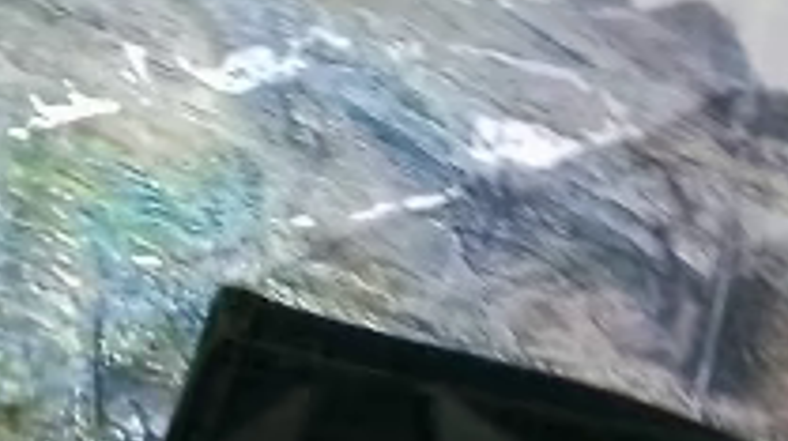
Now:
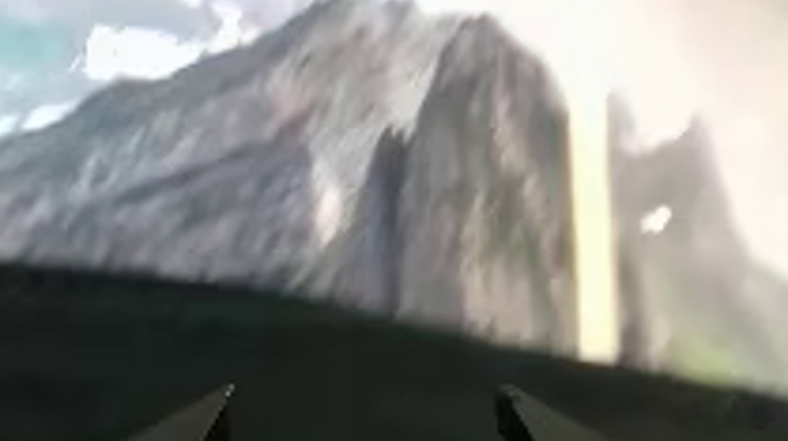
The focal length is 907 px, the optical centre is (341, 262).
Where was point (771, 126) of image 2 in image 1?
out of view
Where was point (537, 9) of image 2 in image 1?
out of view
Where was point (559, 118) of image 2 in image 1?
out of view
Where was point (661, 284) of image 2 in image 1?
out of view
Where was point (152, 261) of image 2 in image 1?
[509, 353]
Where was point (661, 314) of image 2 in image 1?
out of view
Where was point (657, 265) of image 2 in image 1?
out of view
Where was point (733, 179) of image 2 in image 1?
out of view
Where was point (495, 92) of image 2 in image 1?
out of view
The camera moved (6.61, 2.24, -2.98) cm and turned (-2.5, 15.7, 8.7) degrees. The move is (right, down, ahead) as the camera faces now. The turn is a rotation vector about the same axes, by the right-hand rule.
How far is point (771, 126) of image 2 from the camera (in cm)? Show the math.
Same point in image 1: out of view, so can't triangulate
Estimated depth ≈ 81.2 cm
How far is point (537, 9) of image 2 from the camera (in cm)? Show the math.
Same point in image 1: out of view, so can't triangulate
Estimated depth ≈ 71.2 cm
